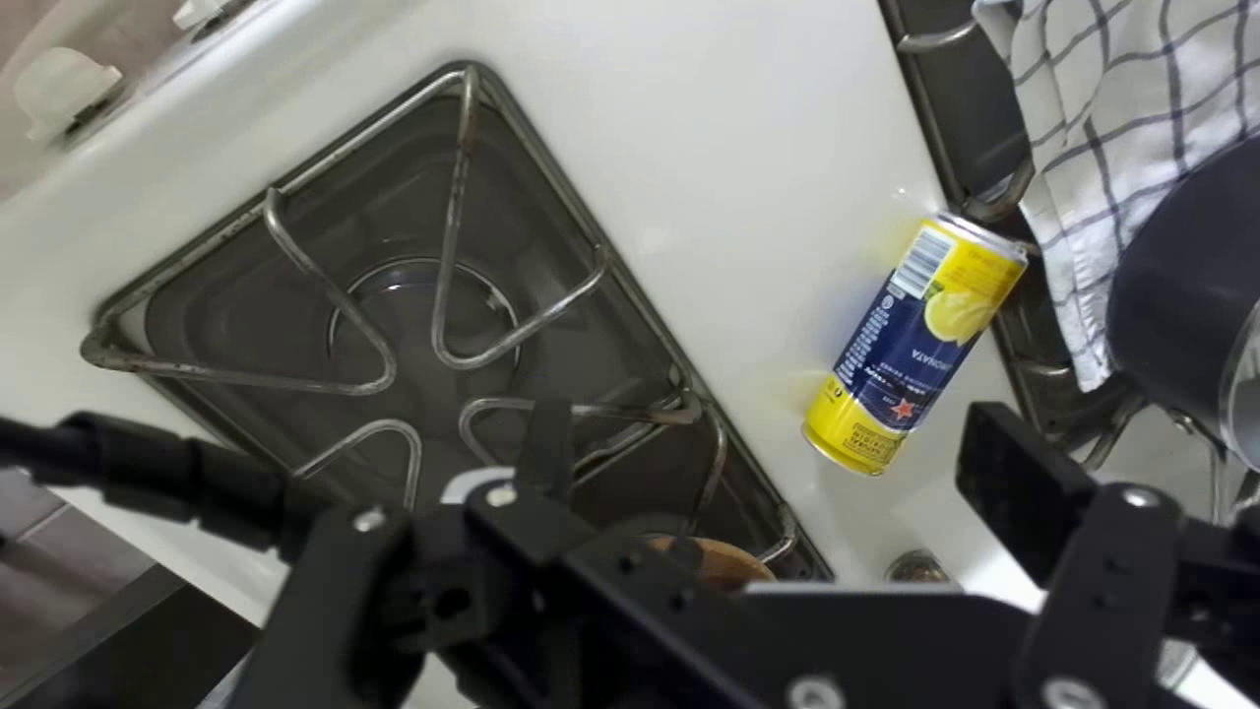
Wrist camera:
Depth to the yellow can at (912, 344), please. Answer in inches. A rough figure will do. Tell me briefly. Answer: Looking through the camera, the yellow can at (912, 344) is about 15 in away.
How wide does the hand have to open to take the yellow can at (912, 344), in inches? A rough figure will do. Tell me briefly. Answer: Width-wise, the yellow can at (912, 344) comes in at 2 in.
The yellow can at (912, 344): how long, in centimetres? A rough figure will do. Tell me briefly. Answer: The longest visible dimension of the yellow can at (912, 344) is 15 cm.
